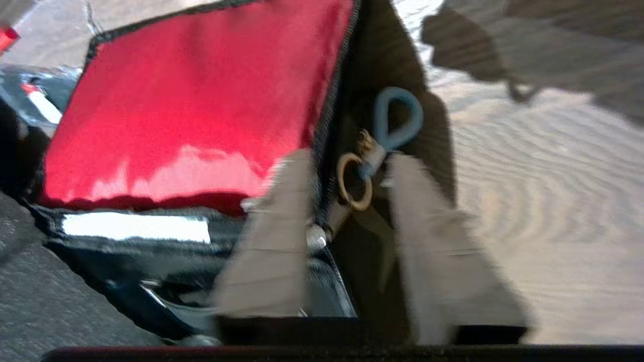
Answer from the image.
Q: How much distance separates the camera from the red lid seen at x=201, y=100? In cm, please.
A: Close to 19.8 centimetres.
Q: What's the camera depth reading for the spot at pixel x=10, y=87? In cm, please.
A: The camera is 49.2 centimetres from the spot at pixel x=10, y=87.
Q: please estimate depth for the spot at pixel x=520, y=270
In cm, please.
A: That's 32.3 centimetres.
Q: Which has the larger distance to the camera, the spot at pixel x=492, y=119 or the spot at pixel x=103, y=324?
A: The farther one is the spot at pixel x=103, y=324.
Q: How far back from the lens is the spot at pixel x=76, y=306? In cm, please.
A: It's roughly 57.2 centimetres from the lens.
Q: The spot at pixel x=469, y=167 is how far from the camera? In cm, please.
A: 28.0 centimetres, roughly.
